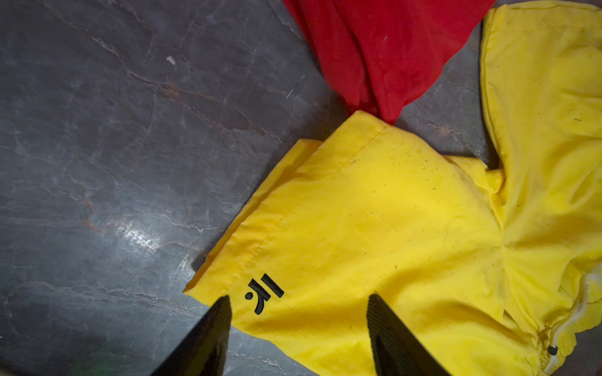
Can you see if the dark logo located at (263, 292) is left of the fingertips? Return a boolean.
true
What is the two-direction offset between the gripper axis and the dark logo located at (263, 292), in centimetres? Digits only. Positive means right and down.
-2.9, 6.9
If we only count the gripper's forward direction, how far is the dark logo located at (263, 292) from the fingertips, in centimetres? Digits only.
6.3
